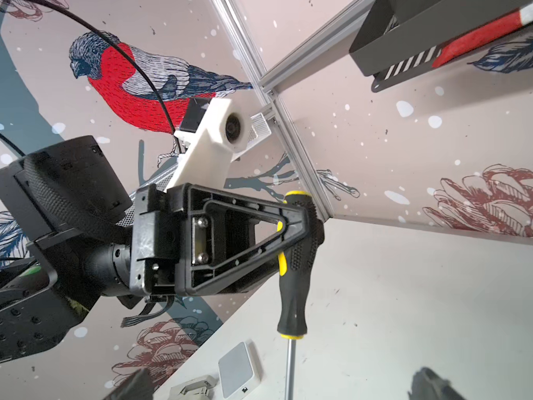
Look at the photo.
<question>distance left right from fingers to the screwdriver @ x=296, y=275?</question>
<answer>right: 9 millimeters</answer>
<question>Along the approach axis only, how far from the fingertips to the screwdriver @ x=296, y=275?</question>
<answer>66 millimeters</answer>
